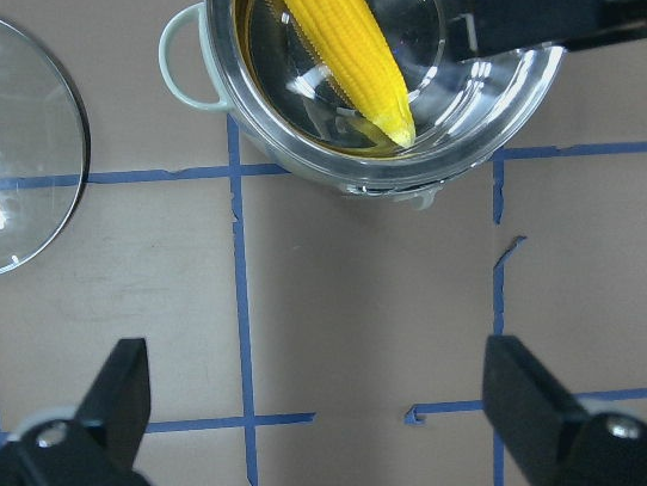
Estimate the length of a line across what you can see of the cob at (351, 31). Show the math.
True size ≈ 4.7 cm
Opposite edges: (318, 53), (373, 18)
Apparent size = sqrt((373 - 318)^2 + (53 - 18)^2) = 65 px
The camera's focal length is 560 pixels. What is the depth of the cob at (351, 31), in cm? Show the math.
Distance from the camera = focal length * true size / apparent size = 560 * 4.7 / 65 = 40.5 cm
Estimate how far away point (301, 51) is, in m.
0.45
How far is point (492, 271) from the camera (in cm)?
52.3
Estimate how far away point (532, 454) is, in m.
0.12
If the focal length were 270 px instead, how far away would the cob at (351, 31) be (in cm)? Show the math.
Distance from the camera = focal length * true size / apparent size = 270 * 4.7 / 65 = 19.5 cm
